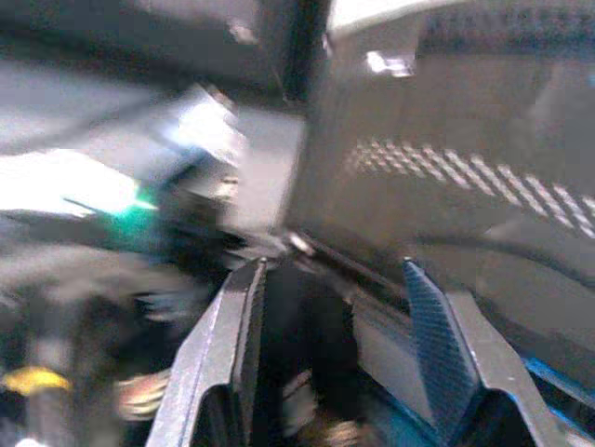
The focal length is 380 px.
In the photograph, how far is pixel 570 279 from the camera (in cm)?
29.2

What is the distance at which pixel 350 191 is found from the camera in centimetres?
46.7

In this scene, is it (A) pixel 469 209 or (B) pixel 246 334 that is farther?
(A) pixel 469 209

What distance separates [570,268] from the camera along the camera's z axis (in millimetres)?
293

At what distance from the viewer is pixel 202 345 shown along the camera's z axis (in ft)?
0.242

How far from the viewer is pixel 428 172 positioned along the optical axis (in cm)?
39.2

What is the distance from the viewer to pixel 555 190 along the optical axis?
0.306 m

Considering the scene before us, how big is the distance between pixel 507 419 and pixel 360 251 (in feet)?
1.266

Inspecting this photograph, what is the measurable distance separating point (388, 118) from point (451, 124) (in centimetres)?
7.7

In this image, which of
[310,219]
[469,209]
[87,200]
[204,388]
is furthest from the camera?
[310,219]

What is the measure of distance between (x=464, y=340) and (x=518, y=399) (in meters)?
0.014

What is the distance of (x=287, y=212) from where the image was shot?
0.545 m

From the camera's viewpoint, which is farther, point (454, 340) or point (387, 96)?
point (387, 96)

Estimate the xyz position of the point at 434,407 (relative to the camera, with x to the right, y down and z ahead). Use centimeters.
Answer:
(3.1, 4.3, 8.5)

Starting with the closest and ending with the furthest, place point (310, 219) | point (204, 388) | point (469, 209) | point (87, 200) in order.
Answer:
point (204, 388), point (87, 200), point (469, 209), point (310, 219)

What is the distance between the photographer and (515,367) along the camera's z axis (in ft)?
0.230

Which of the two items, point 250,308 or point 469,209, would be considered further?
point 469,209

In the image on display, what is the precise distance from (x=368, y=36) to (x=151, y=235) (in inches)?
13.85

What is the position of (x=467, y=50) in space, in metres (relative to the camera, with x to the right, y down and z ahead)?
(0.163, -0.162, 0.360)

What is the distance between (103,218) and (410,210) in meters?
0.296

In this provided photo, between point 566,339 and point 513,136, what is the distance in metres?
0.172

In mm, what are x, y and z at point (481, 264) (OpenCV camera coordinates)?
(169, 42, 345)

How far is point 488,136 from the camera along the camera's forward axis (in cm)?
34.8
